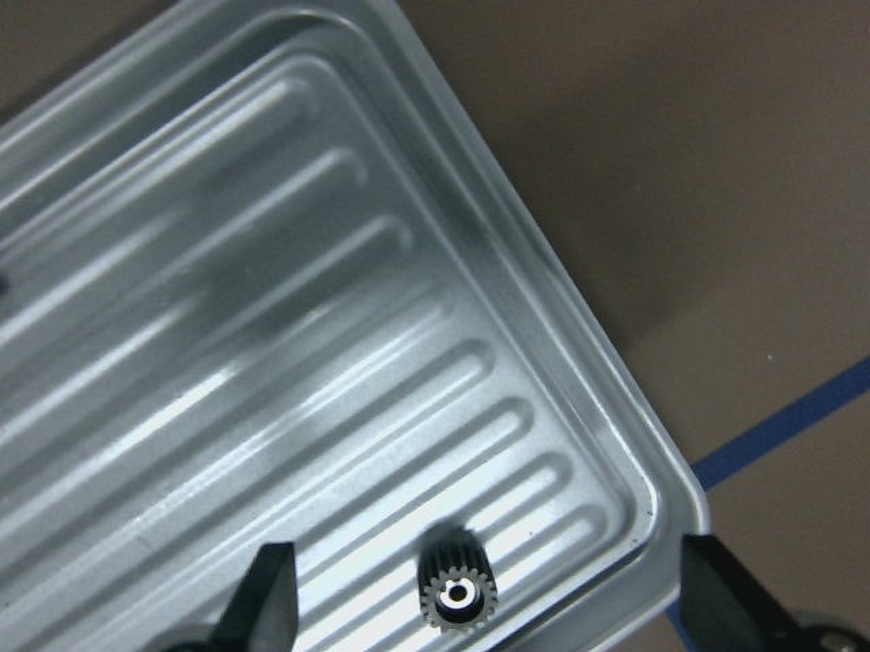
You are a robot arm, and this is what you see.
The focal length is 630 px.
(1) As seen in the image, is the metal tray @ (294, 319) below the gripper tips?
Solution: no
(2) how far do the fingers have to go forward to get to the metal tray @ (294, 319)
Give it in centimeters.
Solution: 1.2 cm
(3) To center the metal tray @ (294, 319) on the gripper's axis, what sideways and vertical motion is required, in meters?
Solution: 0.049 m to the left, 0.058 m up
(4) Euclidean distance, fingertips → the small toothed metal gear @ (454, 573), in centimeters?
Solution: 1.7 cm
